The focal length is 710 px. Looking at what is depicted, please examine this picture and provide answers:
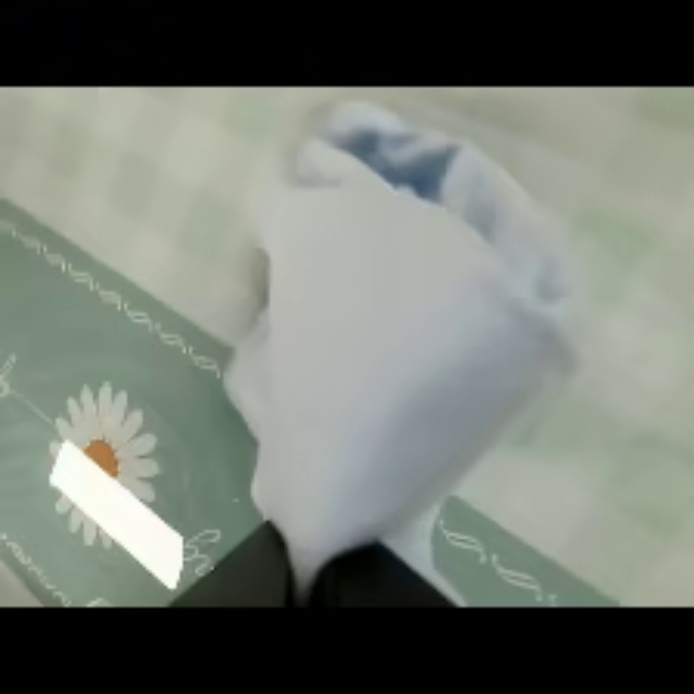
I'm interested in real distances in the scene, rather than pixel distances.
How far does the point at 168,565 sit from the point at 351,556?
0.38m

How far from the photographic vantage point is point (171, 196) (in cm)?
49.5

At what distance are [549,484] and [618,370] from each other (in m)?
0.07

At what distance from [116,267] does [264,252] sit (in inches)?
5.62

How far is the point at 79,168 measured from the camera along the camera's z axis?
55.3 centimetres

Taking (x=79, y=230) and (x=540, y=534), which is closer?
(x=540, y=534)

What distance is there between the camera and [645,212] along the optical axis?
12.72 inches

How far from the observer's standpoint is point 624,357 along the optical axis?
0.34 m

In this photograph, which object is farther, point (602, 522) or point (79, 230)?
point (79, 230)

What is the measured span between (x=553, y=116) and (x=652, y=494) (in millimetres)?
184

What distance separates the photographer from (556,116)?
336mm

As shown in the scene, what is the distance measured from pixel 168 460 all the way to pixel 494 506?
0.793 feet

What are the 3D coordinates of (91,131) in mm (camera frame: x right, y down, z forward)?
(-159, -193, 539)

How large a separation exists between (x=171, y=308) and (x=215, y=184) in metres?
0.09

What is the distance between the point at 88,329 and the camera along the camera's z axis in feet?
1.83

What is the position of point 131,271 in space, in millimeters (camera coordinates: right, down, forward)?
(-126, -85, 526)

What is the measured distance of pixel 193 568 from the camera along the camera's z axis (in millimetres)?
500

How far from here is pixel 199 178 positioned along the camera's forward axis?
0.48 m

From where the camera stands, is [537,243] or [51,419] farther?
[51,419]

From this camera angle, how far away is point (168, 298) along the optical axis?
1.661 ft

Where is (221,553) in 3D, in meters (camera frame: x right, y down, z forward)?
(-0.054, 0.114, 0.484)
